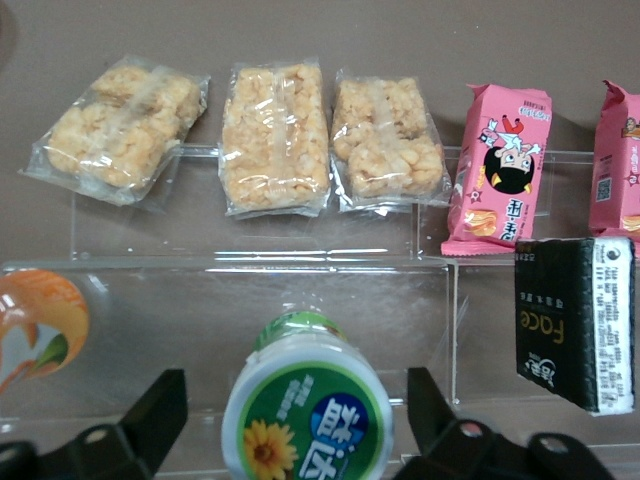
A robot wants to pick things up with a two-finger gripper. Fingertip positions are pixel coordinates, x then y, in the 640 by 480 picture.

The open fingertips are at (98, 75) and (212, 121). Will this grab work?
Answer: Yes

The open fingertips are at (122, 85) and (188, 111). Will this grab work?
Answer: No

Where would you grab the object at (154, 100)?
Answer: [[75, 94], [191, 163]]

